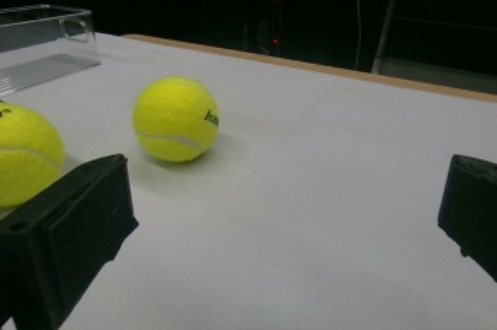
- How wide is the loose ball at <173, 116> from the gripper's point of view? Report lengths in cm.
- To fit around the loose ball at <173, 116>, the fingers should spread 6 centimetres.
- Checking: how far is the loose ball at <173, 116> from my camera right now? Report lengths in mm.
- From the viewpoint of this photo, the loose ball at <173, 116> is 216 millimetres away.
